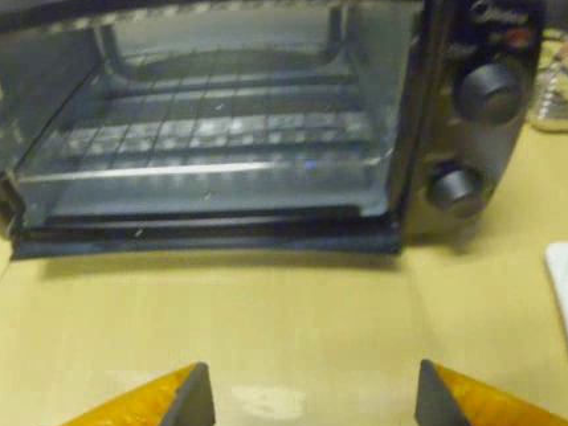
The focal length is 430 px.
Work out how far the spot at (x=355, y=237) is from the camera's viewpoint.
It's roughly 270 mm from the lens.
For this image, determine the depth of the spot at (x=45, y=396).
That's 213 mm.
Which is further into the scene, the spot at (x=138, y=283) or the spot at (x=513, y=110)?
The spot at (x=138, y=283) lies farther out.
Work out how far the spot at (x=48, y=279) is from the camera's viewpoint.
Depth: 277 mm.
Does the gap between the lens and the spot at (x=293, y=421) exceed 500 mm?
No
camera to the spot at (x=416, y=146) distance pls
Maybe 224 mm.
